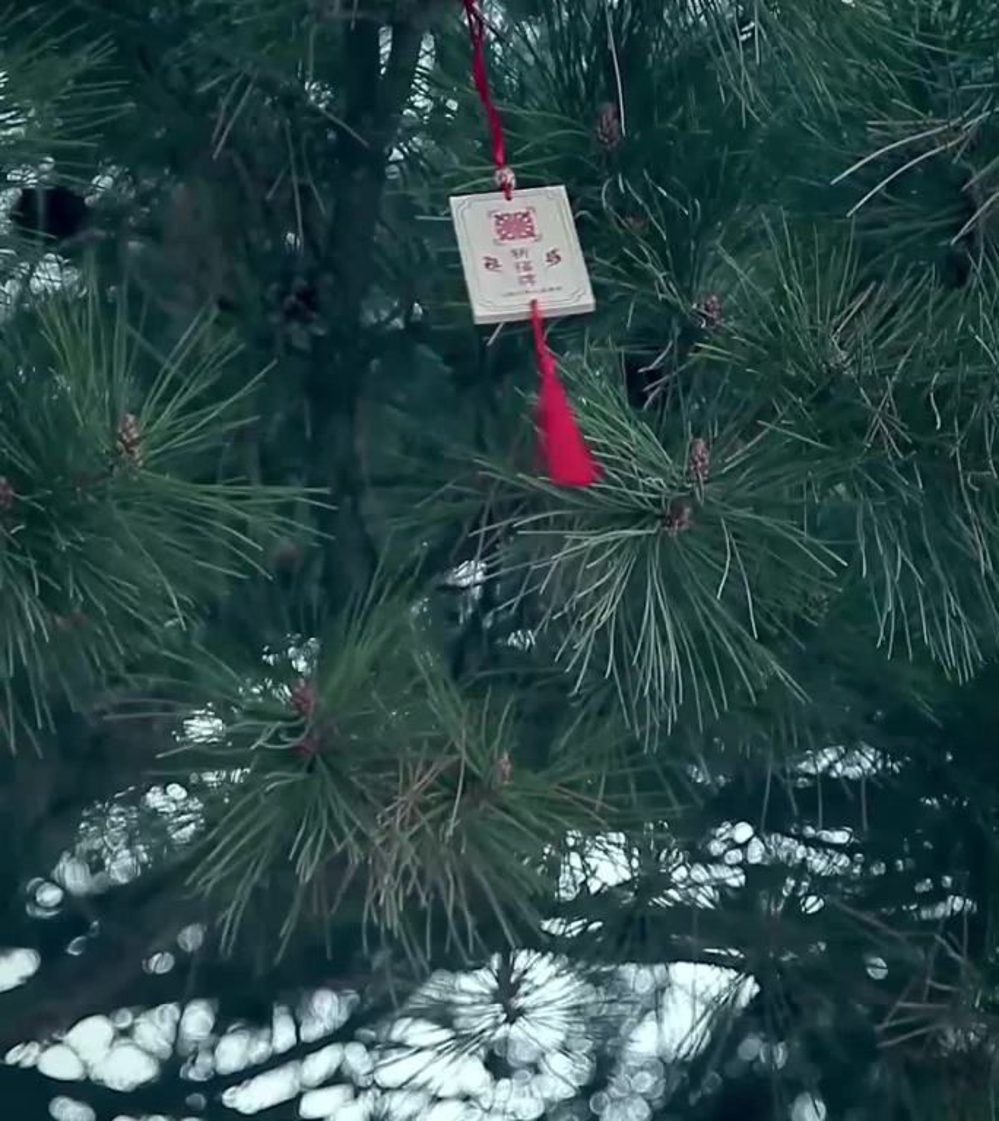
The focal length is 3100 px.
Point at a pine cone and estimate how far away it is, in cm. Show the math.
Position in the image: (295, 310)
Edges: (284, 280), (308, 348)
Size in pixels = √((308 - 284)² + (348 - 280)²) = 72 px
True size ≈ 4.4 cm
Distance = focal length · true size / size in pixels = 3100 · 4.4 / 72 = 189.4 cm
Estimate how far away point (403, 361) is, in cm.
191.7
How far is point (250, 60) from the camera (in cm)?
183.8
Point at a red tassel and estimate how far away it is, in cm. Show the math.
Position in the image: (558, 422)
Edges: (530, 302), (574, 485)
Size in pixels = √((574 - 530)² + (485 - 302)²) = 188 px
True size ≈ 10.1 cm
Distance = focal length · true size / size in pixels = 3100 · 10.1 / 188 = 166.5 cm
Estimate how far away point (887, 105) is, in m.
1.80
